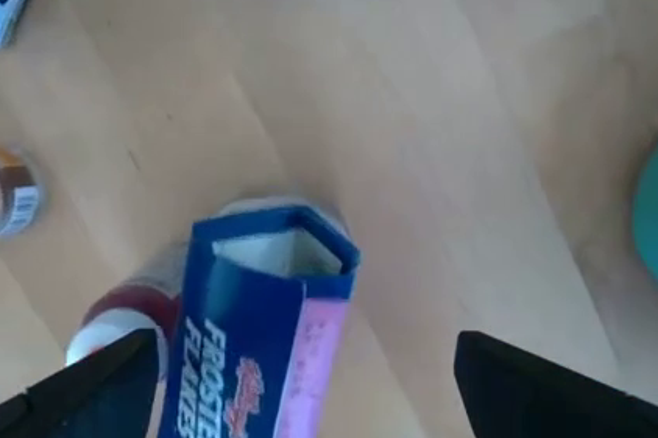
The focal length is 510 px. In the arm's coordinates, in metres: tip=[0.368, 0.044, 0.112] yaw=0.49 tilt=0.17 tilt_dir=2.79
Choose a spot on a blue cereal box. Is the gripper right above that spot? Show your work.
Blue cereal box: pixel (272, 254)
Spot straight below the gripper: (314, 353)
Gap right in the image: about -0.009 m
Gap up in the image: about 0.021 m
Image right, in the arm's axes = (cos(yaw), sin(yaw)) = (cos(0.49), sin(0.49)) = (0.882, 0.471)
Image up, in the arm's axes = (-sin(yaw), cos(yaw)) = (-0.471, 0.882)
Move = gap right * image right + gap up * image up = -0.009 * (0.882, 0.471) + 0.021 * (-0.471, 0.882) = (-0.018, 0.014) m
New position = tip + move = (0.368, 0.044) + (-0.018, 0.014) = (0.350, 0.058) m
Length of the move = sqrt((-0.018)^2 + 0.014^2) = 0.023 m
Lined up (within 0.02 m)? 0.023 >= 0.02, so no
